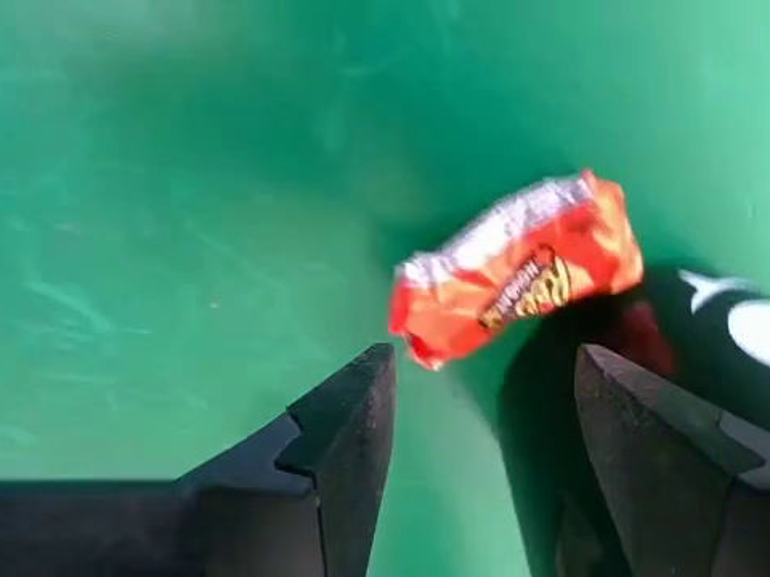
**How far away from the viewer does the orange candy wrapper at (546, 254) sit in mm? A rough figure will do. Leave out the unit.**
145

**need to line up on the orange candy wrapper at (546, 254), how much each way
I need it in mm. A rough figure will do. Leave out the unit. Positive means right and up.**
16, 14

